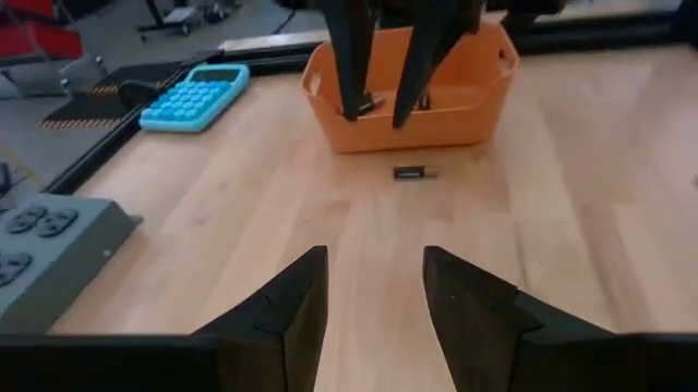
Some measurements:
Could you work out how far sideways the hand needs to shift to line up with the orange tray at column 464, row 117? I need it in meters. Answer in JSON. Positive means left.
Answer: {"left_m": -0.096}
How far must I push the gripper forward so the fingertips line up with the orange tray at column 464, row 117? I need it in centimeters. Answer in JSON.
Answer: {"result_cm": 24.6}
